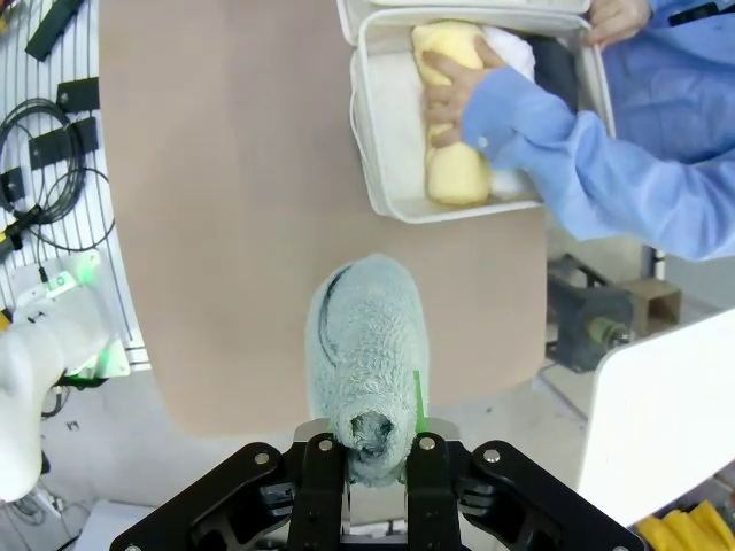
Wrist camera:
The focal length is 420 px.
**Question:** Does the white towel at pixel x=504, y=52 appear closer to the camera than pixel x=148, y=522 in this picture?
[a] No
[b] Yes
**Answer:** a

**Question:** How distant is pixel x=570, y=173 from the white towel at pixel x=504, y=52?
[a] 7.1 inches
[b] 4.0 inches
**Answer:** a

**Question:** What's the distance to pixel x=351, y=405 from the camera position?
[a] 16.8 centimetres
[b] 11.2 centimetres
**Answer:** b

